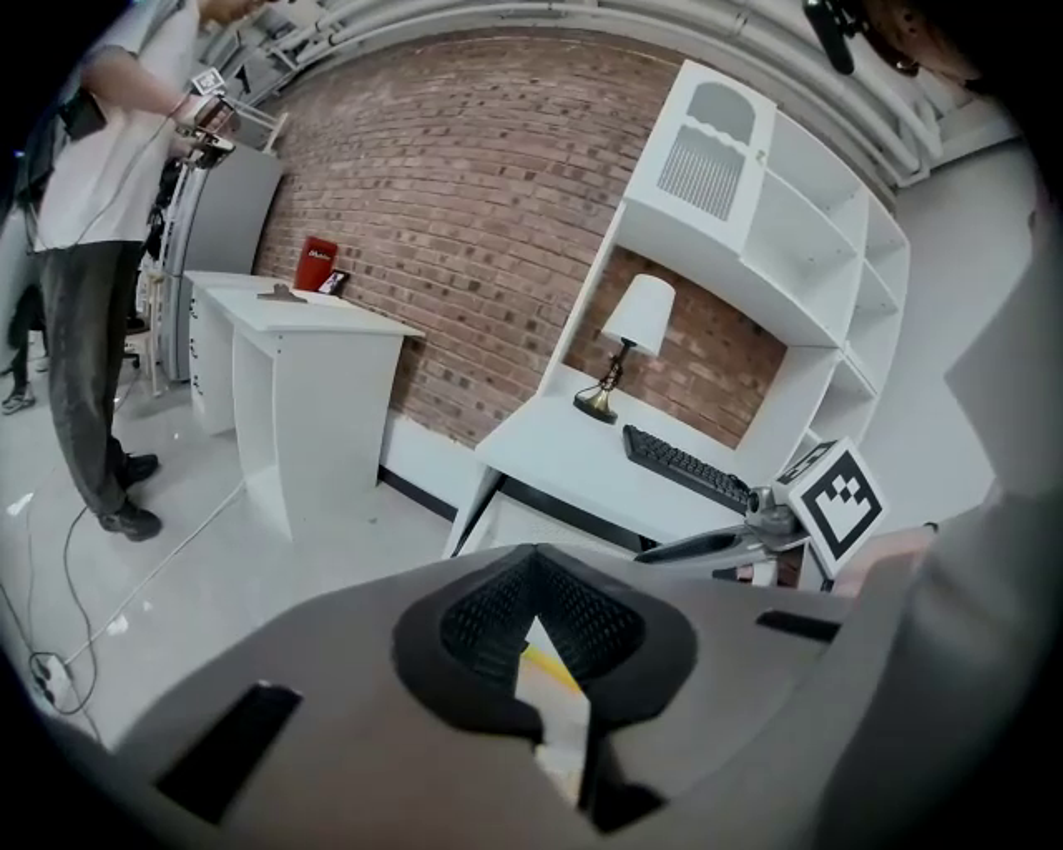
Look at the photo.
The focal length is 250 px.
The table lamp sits 54 cm from the camera.
